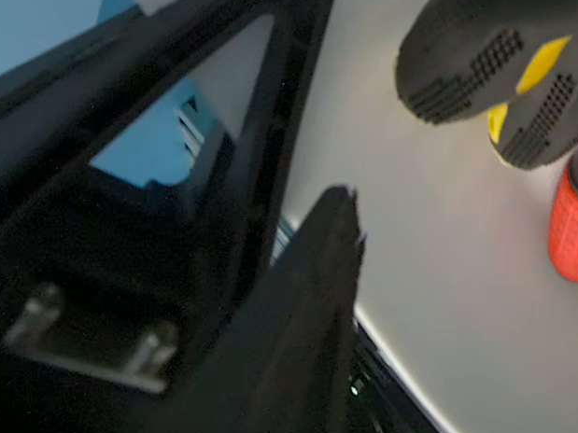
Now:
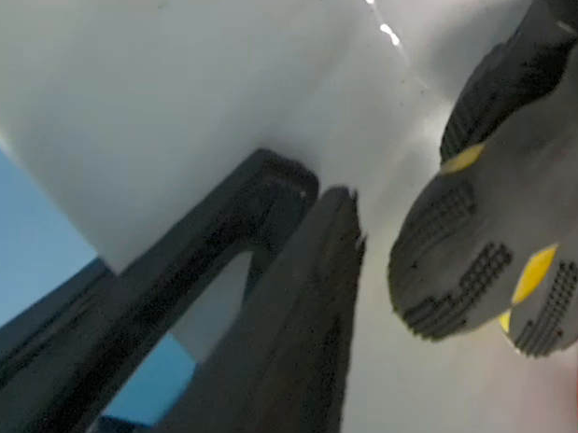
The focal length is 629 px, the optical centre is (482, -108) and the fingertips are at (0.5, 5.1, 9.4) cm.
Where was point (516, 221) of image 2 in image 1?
[531, 10]
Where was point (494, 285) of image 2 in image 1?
[503, 68]
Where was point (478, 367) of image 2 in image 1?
[470, 167]
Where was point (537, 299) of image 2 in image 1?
[534, 100]
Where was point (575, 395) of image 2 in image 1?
[549, 218]
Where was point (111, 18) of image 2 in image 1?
out of view
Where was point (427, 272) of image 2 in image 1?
[438, 56]
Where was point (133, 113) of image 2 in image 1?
out of view
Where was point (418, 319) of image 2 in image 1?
[423, 101]
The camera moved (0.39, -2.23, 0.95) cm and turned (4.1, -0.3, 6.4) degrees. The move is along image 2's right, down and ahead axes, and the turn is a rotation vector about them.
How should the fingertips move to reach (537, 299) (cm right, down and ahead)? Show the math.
Same point in image 1: (534, 100)
Lens distortion: small
Corrected for the turn = (534, 100) rotated by (-4.1, 0.3, -6.4) degrees = (565, 144)
Shift in y = 144 - 299 = -155 px
Pixels from centre = 144 - (-108) = 252 px
Depth = (focal length * move down - pixels from centre * move ahead) / shift = (629 * (-2.23) - 252 * 0.95) / (-155) = (-1402.67 - 239.4) / (-155) = -1642.07 / (-155) = 10.6 cm
Right of the camera ≈ 0.9 cm
Down from the camera ≈ 6.4 cm
Offset = (right, down, depth) - fingertips = (0.9, 6.4, 10.6) - (0.5, 5.1, 9.4) = (0.4, 1.3, 1.2) cm
If I closed now, would that point be between the fingertips? maybe
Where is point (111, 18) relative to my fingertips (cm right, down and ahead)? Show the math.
Same point in image 1: out of view, so can't triangulate
Depth ≈ 9.3 cm
Right of the camera ≈ -5.5 cm
Down from the camera ≈ 1.7 cm
Offset = (right, down, depth) - fingertips = (-5.5, 1.7, 9.3) - (0.5, 5.1, 9.4) = (-6.0, -3.4, -0.1) cm
If I closed now, would that point be between the fingertips? no
